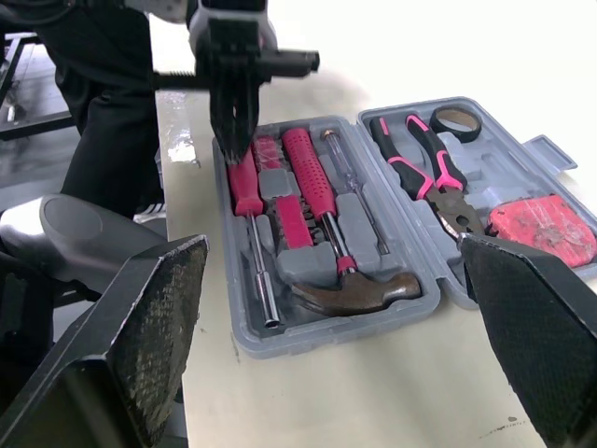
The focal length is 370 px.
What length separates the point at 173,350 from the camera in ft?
0.242

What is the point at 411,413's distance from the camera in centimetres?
17.7

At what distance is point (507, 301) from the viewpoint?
7.9 centimetres

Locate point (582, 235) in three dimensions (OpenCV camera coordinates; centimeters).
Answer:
(18.3, 0.5, 23.2)

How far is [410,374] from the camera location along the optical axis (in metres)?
0.188

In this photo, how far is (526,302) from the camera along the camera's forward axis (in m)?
0.072

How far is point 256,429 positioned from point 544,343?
145 millimetres

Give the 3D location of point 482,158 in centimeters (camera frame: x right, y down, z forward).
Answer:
(14.7, -5.6, 29.0)

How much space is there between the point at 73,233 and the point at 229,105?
0.727 ft

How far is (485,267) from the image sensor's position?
3.50 inches

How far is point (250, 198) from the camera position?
0.253m

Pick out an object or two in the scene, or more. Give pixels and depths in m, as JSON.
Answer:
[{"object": "screwdriver", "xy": [348, 175], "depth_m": 0.280}, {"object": "hammer", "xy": [359, 290], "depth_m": 0.211}]

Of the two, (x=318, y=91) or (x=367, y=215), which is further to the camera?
(x=318, y=91)

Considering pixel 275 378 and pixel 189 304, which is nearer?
pixel 189 304

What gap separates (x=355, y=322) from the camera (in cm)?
19.7

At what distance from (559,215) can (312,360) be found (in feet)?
0.637

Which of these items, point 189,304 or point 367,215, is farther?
point 367,215

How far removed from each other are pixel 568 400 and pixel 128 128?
2.878 ft
